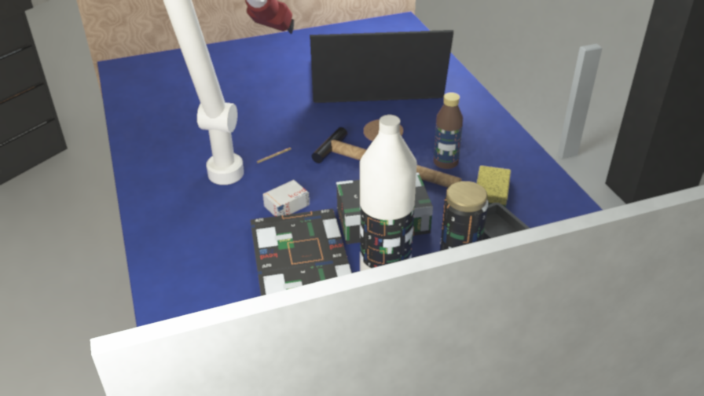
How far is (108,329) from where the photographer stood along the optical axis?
2.115 metres

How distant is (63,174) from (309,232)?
5.608 feet

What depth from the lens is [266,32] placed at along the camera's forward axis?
1980mm

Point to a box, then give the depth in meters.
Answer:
(286,199), 1.373 meters

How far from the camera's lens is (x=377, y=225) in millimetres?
1148

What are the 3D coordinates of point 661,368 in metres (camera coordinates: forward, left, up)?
(1.073, -0.460, -0.253)

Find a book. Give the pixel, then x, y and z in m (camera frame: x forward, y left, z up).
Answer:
(298, 250), at (1.292, 0.096, -0.093)

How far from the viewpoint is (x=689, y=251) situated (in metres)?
0.907

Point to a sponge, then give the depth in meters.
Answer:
(495, 184), 1.415 meters

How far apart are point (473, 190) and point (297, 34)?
95.7cm

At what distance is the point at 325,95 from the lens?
1.683 metres

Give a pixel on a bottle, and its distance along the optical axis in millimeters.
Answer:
(448,133), 1441 millimeters

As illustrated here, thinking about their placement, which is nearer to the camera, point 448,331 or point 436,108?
point 448,331

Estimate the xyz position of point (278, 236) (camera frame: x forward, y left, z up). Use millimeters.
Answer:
(1322, 134, -70)

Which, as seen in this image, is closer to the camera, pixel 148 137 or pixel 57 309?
pixel 148 137

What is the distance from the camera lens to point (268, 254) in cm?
128.3

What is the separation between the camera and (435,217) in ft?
4.519

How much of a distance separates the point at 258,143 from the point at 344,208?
0.364 m

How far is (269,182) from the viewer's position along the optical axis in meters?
1.465

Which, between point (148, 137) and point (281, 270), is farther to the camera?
point (148, 137)

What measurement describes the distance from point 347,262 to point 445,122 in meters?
0.363
